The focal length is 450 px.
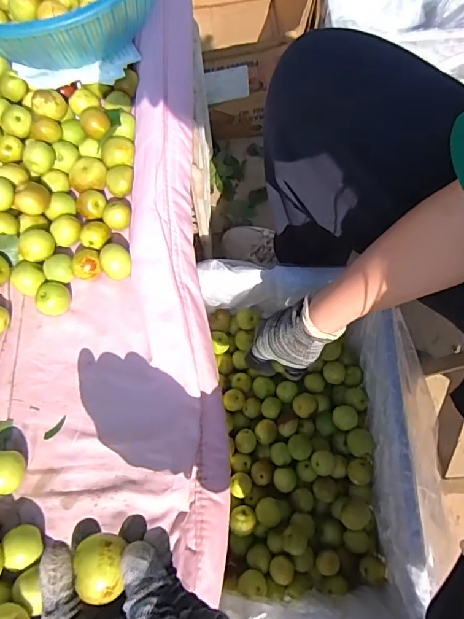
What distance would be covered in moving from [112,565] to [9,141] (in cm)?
42.8

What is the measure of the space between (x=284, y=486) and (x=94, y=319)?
0.34m

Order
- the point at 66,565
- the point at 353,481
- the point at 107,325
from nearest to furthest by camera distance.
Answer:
the point at 66,565, the point at 107,325, the point at 353,481

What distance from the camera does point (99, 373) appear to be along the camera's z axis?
1.438ft

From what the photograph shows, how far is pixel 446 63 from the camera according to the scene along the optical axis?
816 millimetres

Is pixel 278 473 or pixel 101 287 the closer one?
pixel 101 287

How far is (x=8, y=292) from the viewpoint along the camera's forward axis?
46.6cm

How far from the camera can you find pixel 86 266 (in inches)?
17.80

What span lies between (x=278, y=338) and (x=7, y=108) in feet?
1.28

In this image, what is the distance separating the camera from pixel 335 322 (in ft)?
1.49

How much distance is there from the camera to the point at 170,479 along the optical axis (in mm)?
401

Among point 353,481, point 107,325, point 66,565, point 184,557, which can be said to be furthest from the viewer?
point 353,481

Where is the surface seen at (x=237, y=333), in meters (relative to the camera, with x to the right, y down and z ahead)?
(0.008, 0.035, 0.681)

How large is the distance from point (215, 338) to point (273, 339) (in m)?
0.18

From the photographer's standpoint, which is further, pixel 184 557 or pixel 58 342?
pixel 58 342

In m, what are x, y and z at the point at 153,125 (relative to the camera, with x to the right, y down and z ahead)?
(-0.086, -0.202, 0.485)

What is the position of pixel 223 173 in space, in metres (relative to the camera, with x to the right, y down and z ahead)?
(-0.019, -0.293, 0.952)

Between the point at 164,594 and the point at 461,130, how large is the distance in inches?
12.98

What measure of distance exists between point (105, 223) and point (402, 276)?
302mm

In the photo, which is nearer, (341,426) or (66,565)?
(66,565)

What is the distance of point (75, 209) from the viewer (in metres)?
0.48

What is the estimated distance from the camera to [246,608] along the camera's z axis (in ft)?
1.70

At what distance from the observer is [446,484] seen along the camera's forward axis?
0.69m
